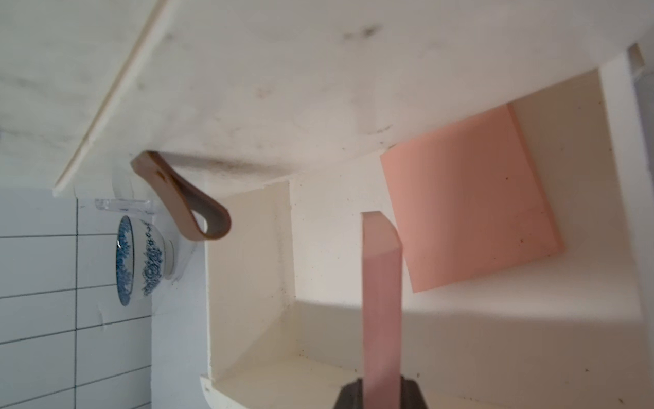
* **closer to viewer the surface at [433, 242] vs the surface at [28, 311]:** surface at [433, 242]
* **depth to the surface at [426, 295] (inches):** 7.7
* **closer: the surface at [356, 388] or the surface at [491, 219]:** surface at [356, 388]
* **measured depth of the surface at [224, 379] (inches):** 9.5
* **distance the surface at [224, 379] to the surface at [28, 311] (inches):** 21.3
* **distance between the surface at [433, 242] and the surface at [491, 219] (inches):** 1.4
